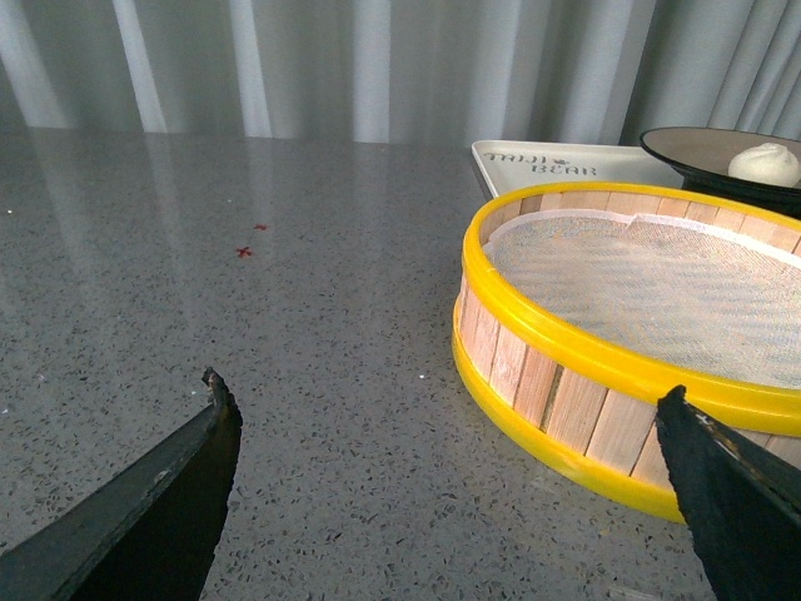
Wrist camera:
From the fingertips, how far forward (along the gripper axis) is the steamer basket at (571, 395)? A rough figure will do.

roughly 7cm

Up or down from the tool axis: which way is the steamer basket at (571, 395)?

down

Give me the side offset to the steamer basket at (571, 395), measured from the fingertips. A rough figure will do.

6cm to the right

